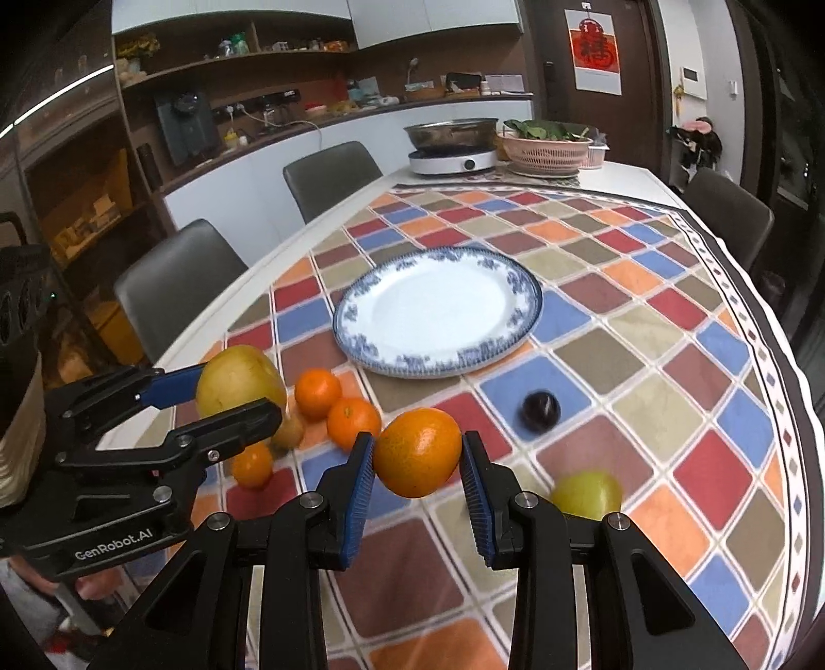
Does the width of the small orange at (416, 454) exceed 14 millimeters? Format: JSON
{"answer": true}
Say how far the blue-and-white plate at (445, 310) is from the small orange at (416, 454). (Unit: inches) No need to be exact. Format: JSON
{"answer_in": 9}
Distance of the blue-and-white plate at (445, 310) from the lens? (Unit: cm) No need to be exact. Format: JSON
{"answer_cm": 32}
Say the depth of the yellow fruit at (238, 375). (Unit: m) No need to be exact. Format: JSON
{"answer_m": 0.13}
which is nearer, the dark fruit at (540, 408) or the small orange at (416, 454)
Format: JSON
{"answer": "small orange"}
